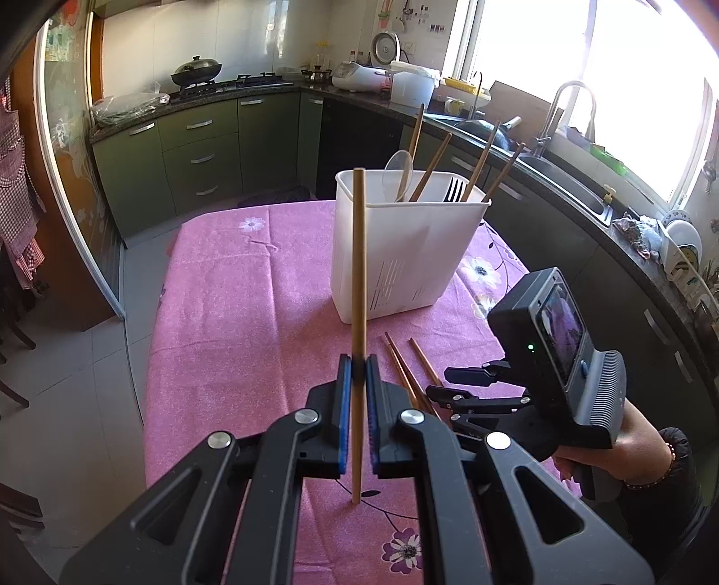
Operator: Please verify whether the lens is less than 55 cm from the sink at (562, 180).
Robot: No.
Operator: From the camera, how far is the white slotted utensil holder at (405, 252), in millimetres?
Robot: 243 mm.
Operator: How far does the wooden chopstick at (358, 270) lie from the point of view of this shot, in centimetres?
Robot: 12.0 cm.
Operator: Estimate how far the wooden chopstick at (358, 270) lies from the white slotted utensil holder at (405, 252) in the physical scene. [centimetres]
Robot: 13.3 cm.
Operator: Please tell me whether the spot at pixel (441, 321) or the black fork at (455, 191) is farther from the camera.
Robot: The spot at pixel (441, 321).
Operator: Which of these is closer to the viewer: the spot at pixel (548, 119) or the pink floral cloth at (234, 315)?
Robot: The pink floral cloth at (234, 315).
